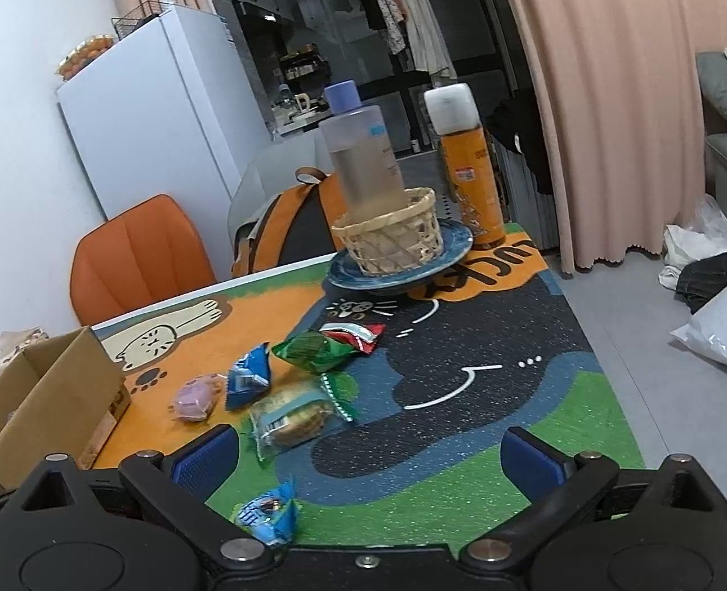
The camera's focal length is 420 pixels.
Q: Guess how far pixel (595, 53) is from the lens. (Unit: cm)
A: approximately 121.0cm
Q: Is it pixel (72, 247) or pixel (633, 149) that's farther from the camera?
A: pixel (633, 149)
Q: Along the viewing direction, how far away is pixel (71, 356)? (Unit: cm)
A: approximately 33.9cm
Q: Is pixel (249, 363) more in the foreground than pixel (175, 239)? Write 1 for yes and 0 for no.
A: 1
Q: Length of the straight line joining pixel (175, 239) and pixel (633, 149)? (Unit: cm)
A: approximately 171.3cm
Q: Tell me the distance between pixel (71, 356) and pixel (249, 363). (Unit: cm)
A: approximately 19.0cm
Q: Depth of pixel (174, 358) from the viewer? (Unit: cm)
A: approximately 47.8cm
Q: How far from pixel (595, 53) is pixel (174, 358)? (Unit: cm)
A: approximately 165.1cm
